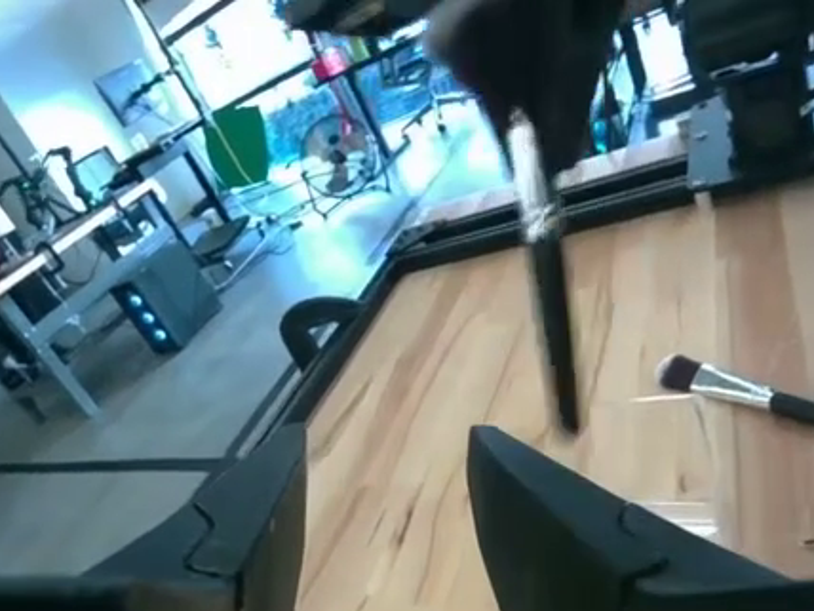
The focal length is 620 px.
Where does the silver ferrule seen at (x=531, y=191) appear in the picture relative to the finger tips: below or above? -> Above.
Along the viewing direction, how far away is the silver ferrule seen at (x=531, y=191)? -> Approximately 21.0 centimeters.
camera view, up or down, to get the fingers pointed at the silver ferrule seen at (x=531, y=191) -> Up.
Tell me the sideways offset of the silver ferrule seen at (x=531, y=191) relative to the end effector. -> Right 5.7 centimeters.
